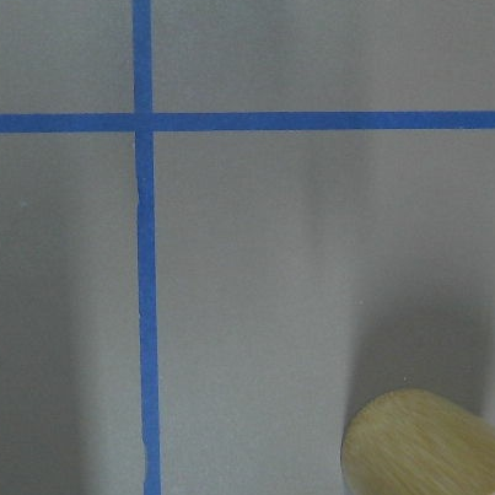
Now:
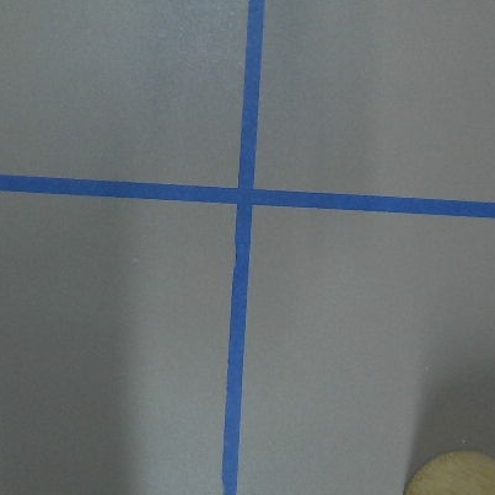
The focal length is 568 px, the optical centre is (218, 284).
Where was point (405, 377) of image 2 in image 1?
[337, 314]
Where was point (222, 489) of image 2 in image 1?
[145, 450]
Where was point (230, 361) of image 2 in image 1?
[141, 310]
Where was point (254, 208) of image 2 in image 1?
[155, 135]
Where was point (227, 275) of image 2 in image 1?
[131, 214]
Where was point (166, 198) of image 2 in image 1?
[53, 130]
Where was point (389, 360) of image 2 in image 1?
[318, 296]
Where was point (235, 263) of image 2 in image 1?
[138, 200]
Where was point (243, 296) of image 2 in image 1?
[151, 237]
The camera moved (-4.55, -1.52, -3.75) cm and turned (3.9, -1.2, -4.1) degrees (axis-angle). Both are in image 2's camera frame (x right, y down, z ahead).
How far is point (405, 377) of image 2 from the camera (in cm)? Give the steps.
Match in image 1: (337, 314)
Lens distortion: small
Without the rotation = (337, 314) rotated by (-3.9, 1.2, 4.1) degrees = (346, 362)
Parallax in x = 346 - 405 = -59 px
Pixels from centre = 346 - 218 = 128 px
Depth = (focal length * move right - pixels from centre * move ahead) / parallax = (568 * (-4.55) - 128 * (-3.75)) / (-59) = (-2584.4 - (-480)) / (-59) = -2104.4 / (-59) = 35.7 cm
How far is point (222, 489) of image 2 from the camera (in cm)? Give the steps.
Match in image 1: (145, 450)
Lens distortion: small
Without the rotation = (145, 450) rotated by (-3.9, 1.2, 4.1) degrees = (142, 487)
Parallax in x = 142 - 222 = -80 px
Pixels from centre = 142 - 218 = -76 px
Depth = (focal length * move right - pixels from centre * move ahead) / parallax = (568 * (-4.55) - (-76) * (-3.75)) / (-80) = (-2584.4 - 285) / (-80) = -2869.4 / (-80) = 35.9 cm
